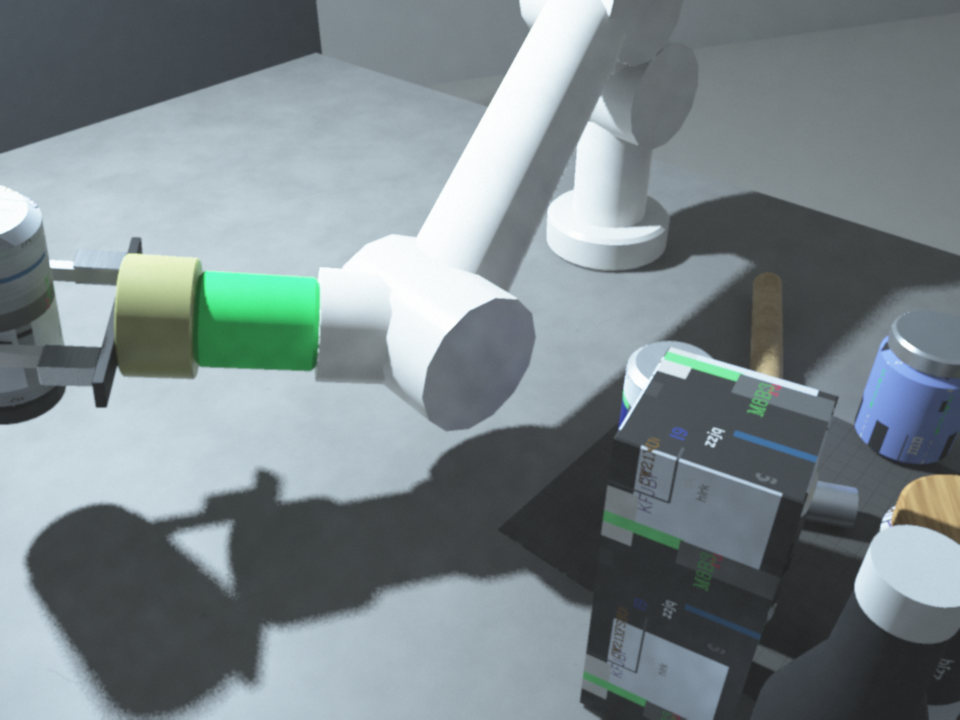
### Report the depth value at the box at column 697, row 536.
0.35 meters

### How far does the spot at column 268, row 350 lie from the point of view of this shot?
0.50 meters

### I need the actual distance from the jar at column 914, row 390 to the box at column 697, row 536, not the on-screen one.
0.30 meters

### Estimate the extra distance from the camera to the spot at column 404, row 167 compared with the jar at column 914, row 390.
0.43 meters

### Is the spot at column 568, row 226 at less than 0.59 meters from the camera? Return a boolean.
False

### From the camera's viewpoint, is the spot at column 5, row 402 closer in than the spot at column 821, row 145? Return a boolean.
True

